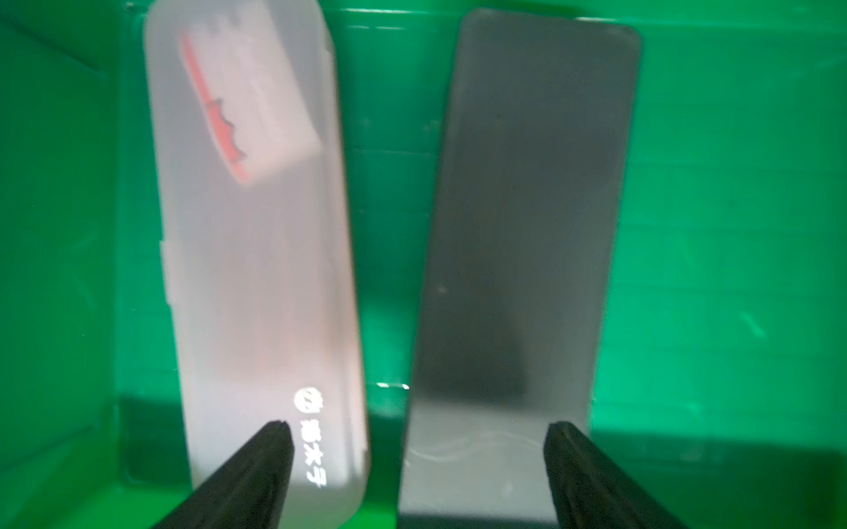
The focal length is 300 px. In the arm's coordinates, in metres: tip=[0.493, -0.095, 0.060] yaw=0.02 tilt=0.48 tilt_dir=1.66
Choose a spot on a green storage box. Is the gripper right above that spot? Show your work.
Green storage box: pixel (719, 410)
Spot straight below the gripper: (421, 402)
Error right in the image ≈ 0.133 m
Error up in the image ≈ -0.012 m
Image right, in the arm's axes = (cos(yaw), sin(yaw)) = (cos(0.02), sin(0.02)) = (1.000, 0.020)
Image up, in the arm's axes = (-sin(yaw), cos(yaw)) = (-0.020, 1.000)
Move = error right × image right + error up × image up = 0.133 × (1.000, 0.020) + (-0.012) × (-0.020, 1.000) = (0.133, -0.009) m
Goal = tip + move = (0.493, -0.095) + (0.133, -0.009) = (0.626, -0.104) m
Length of the move = √(0.133² + (-0.009)²) = 0.133 m
Lined up (within 0.02 m)? 0.133 ≥ 0.02, so no
